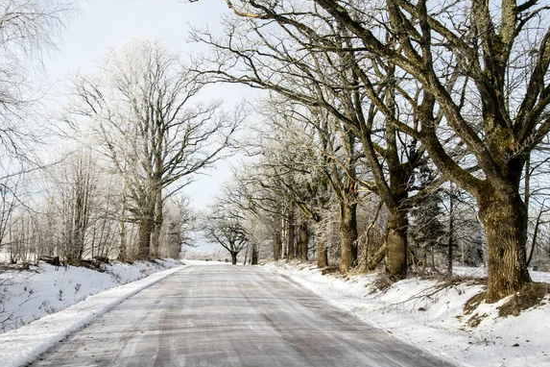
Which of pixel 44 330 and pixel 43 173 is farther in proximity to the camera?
pixel 43 173

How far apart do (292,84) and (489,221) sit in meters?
8.22

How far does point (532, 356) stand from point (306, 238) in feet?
76.2

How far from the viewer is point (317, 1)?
20.6ft

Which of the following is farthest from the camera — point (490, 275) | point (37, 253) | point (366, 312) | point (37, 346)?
point (37, 253)

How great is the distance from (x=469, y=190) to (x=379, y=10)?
3.58 metres

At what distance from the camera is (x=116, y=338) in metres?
5.26

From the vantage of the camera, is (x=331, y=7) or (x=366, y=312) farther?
(x=366, y=312)

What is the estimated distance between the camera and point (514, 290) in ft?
20.4

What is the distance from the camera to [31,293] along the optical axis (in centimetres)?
892

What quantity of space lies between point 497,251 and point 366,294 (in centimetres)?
470

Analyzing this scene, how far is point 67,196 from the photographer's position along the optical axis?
13007 mm

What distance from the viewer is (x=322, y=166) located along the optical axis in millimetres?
14318

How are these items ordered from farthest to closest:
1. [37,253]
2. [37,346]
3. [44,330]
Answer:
[37,253]
[44,330]
[37,346]

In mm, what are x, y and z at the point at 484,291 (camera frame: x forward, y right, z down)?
(6983, 3612, 1864)

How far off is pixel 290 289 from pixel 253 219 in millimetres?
28592

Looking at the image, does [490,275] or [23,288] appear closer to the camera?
[490,275]

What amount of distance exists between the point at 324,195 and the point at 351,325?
14.1 meters

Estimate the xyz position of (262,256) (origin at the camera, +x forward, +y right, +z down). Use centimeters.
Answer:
(5760, -180, 1054)

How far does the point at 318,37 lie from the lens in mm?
7877

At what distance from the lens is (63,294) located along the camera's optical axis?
9750mm

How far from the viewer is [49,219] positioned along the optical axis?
10862 mm

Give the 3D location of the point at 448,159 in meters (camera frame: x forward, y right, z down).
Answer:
(7.41, 3.19, -0.43)
